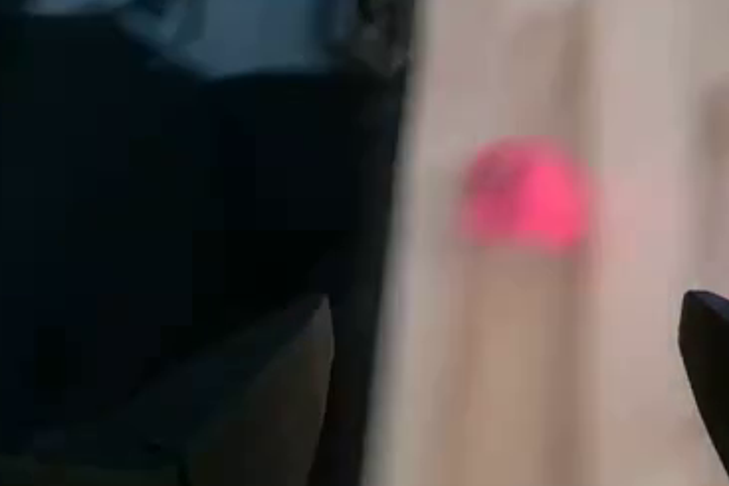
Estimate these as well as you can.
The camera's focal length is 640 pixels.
Euclidean distance to the pink block near (525, 199) from fingertips (mm):
126
